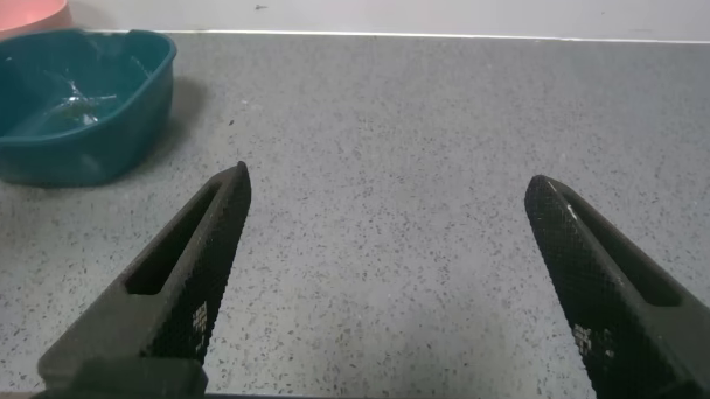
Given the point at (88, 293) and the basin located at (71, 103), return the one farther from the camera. basin located at (71, 103)
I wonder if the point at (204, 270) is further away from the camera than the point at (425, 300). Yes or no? no
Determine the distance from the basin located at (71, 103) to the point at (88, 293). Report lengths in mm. 286
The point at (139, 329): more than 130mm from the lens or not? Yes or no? no
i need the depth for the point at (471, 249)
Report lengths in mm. 316
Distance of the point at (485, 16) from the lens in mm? 593
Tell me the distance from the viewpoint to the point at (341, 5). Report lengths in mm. 593
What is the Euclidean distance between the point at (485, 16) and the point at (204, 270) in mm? 636
